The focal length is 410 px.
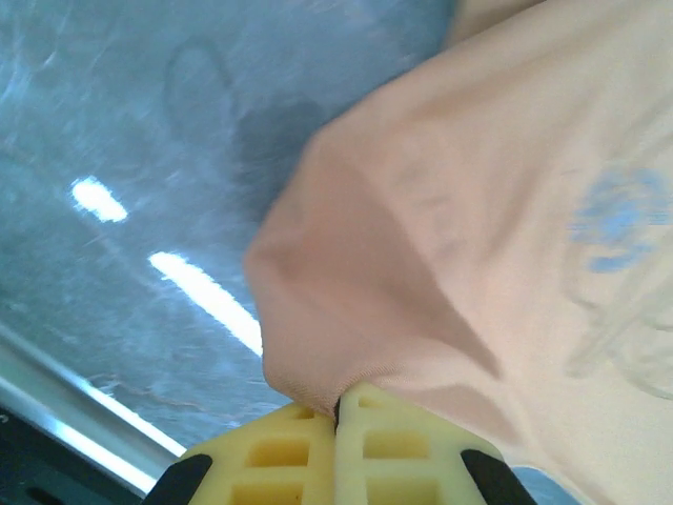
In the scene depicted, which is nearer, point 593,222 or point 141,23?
point 141,23

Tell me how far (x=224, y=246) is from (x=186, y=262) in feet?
0.052

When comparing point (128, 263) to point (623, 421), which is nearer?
point (128, 263)

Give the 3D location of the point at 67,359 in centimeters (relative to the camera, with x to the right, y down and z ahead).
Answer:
(-10.4, 4.2, 16.2)

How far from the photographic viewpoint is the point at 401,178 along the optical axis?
0.152 meters

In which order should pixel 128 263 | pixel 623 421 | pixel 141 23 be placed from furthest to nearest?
pixel 623 421
pixel 128 263
pixel 141 23

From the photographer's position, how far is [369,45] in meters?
0.145

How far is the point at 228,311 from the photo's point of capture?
16.6 centimetres

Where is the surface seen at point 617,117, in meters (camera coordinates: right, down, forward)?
(0.110, -0.052, 0.157)

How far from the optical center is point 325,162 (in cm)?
15.1

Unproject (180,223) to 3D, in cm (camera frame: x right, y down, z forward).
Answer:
(-5.6, -1.1, 15.3)

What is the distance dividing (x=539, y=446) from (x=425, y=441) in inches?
6.94

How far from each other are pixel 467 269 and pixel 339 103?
0.267 feet

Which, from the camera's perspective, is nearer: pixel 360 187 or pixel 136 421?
pixel 360 187

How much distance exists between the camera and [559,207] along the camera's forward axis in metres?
0.165

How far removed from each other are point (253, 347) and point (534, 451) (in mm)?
149

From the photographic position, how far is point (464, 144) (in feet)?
0.503

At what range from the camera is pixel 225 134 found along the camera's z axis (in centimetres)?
14.7

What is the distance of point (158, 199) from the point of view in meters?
0.150

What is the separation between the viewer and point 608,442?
8.28 inches

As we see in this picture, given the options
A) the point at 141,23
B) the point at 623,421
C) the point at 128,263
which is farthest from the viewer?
the point at 623,421

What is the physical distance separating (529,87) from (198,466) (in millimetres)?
158
